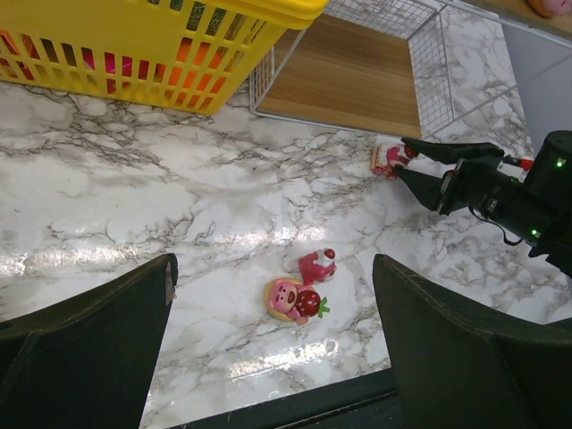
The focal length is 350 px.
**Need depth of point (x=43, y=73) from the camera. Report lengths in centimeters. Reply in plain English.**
The distance between the lens and point (x=43, y=73) is 34.8 cm.

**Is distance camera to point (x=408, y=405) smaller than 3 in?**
No

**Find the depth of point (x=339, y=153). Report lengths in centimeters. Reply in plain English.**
Point (x=339, y=153) sits 52.5 cm from the camera.

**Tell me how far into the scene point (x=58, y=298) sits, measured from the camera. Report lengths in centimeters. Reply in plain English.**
The distance between the lens and point (x=58, y=298) is 35.0 cm.

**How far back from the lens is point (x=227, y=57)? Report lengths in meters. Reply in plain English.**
The camera is separated from point (x=227, y=57) by 0.316 m.

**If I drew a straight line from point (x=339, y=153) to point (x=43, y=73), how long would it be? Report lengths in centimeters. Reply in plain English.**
The distance of point (x=339, y=153) from point (x=43, y=73) is about 37.1 cm.

